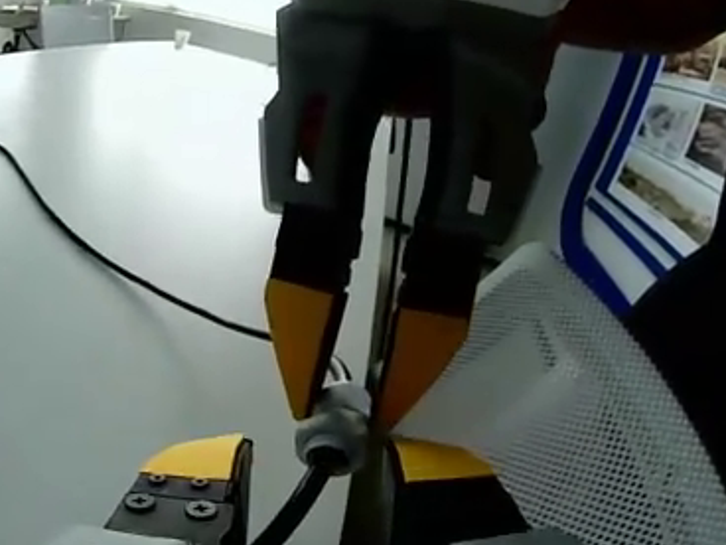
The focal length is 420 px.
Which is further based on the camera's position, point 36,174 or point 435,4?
point 36,174

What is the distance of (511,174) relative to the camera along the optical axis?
0.11m

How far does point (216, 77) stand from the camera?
1150 mm

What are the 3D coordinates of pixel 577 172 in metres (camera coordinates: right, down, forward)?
(1.189, -0.525, 2.035)

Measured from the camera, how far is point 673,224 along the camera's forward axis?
1.35 metres

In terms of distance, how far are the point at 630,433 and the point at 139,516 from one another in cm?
20.5

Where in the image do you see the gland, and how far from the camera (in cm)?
(334, 433), 11.4 cm

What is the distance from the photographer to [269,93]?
1.18 meters

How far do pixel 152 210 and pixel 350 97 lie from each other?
0.37m

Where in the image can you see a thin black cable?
(281, 522)

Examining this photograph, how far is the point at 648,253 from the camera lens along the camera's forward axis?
1.47 meters

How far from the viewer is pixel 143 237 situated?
1.178ft

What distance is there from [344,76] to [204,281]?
27.9cm

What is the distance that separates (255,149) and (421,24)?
2.069 feet

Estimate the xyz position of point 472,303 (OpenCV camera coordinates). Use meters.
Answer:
(0.031, 0.009, 0.116)

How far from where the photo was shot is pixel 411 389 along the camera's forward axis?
122 mm

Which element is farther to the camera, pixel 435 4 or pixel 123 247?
pixel 123 247

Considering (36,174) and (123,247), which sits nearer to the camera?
(123,247)

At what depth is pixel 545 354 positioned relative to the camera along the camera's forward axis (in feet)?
0.78
